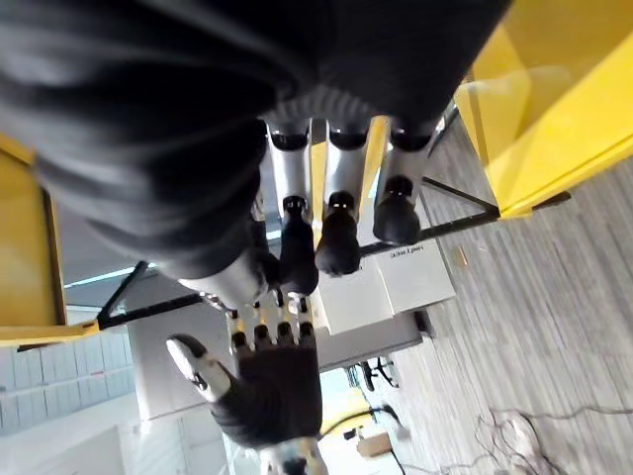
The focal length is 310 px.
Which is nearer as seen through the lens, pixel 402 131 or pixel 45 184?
pixel 45 184

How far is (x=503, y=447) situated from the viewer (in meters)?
1.42

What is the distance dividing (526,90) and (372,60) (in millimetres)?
802

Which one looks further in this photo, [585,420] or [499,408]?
[499,408]

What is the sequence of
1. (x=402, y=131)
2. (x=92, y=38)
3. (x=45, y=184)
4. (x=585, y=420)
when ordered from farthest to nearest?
1. (x=585, y=420)
2. (x=402, y=131)
3. (x=45, y=184)
4. (x=92, y=38)

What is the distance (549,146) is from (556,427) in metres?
1.06

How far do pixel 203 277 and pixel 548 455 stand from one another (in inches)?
65.30

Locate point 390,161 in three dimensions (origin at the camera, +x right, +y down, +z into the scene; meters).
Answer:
(0.033, -0.033, 0.115)

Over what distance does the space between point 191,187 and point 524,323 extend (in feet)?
4.68

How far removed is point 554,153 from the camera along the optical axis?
62.6 centimetres

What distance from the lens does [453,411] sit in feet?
6.46

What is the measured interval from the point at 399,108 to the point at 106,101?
74mm

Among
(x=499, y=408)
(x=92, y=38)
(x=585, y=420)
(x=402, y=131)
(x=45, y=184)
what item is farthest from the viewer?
(x=499, y=408)

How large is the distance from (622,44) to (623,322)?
677 mm

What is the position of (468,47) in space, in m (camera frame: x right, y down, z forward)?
(0.041, -0.051, 0.077)

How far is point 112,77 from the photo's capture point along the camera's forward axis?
0.05 metres

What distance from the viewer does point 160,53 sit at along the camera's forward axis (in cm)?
5.1

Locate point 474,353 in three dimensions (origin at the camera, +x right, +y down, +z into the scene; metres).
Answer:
(0.880, 0.517, 1.596)

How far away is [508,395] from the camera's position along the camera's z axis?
54.04 inches

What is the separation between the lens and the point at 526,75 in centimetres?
65.4

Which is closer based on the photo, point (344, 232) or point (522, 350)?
point (344, 232)

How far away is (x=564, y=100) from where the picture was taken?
1.899 ft

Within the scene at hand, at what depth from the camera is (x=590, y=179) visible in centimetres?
78.2
